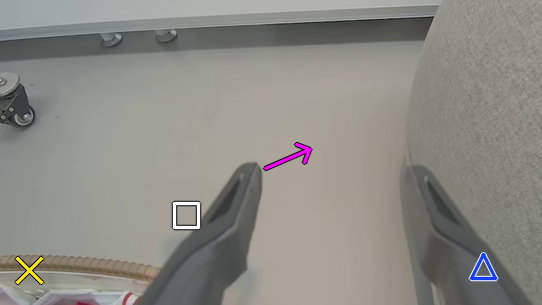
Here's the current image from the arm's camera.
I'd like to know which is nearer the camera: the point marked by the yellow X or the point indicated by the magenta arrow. the point marked by the yellow X
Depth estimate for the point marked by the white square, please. 47.7 centimetres
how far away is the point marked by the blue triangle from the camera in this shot 6.8 centimetres
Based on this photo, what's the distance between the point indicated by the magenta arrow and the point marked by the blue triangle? 43.2 centimetres
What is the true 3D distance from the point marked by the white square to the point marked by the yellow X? 18.6 centimetres
